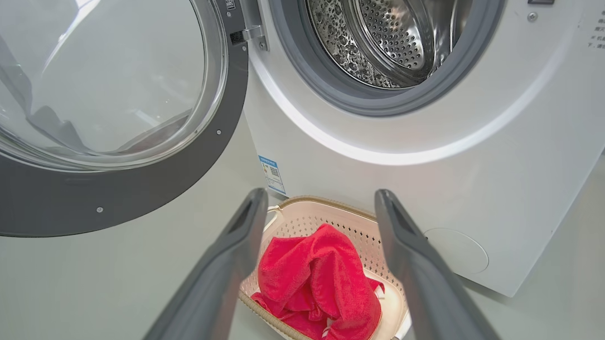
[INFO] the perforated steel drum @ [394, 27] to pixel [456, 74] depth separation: 14 inches
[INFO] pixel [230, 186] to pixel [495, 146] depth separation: 19 inches
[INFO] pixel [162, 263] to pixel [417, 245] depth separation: 22 inches
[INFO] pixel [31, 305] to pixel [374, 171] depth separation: 5 inches
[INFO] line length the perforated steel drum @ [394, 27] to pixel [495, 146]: 19 inches
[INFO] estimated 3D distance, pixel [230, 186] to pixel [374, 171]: 19 inches
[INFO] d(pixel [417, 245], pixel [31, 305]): 33 inches
